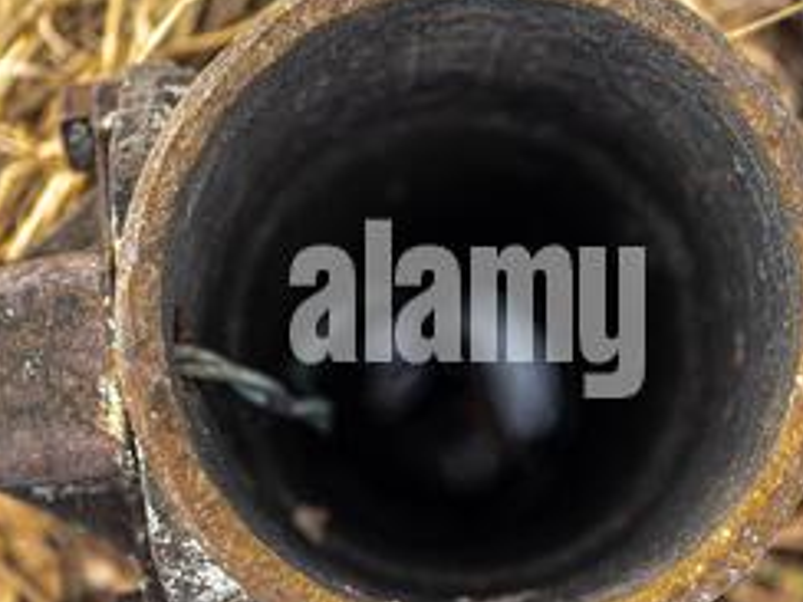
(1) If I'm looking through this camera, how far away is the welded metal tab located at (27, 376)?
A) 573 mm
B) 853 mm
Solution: A
